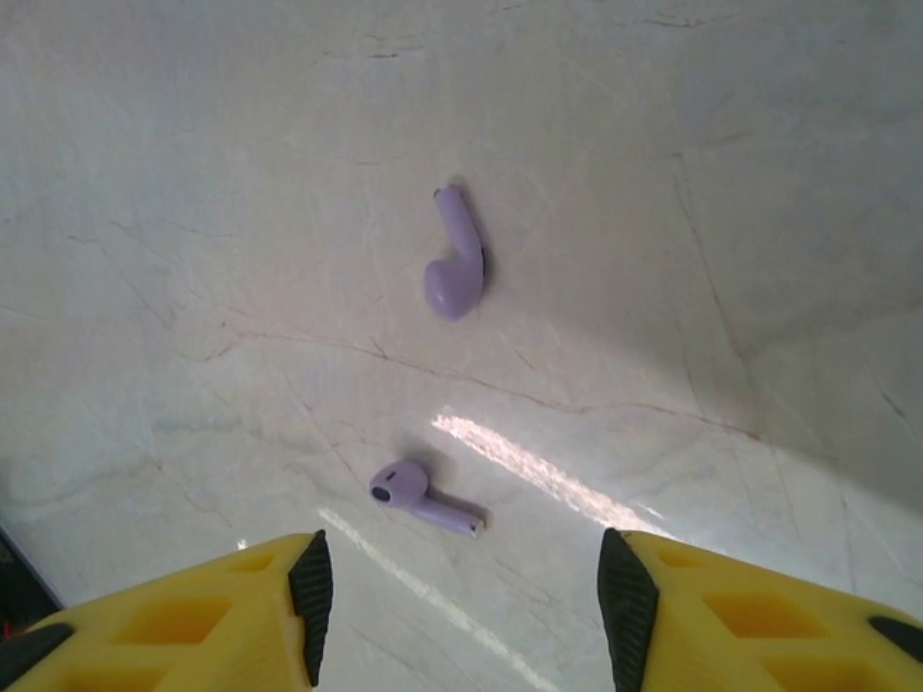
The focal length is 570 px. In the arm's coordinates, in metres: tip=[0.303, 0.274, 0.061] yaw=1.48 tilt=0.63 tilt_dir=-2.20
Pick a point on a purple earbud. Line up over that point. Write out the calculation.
Purple earbud: pixel (453, 281)
Spot straight below the gripper: (576, 466)
Error right in the image ≈ -0.028 m
Error up in the image ≈ 0.044 m
Image right, in the arm's axes = (cos(yaw), sin(yaw)) = (cos(1.48), sin(1.48)) = (0.091, 0.996)
Image up, in the arm's axes = (-sin(yaw), cos(yaw)) = (-0.996, 0.091)
Move = error right × image right + error up × image up = -0.028 × (0.091, 0.996) + 0.044 × (-0.996, 0.091) = (-0.046, -0.024) m
Goal = tip + move = (0.303, 0.274) + (-0.046, -0.024) = (0.257, 0.250) m
Distance to move = √((-0.046)² + (-0.024)²) = 0.052 m
Lined up already (within 0.02 m)? 0.052 ≥ 0.02, so no
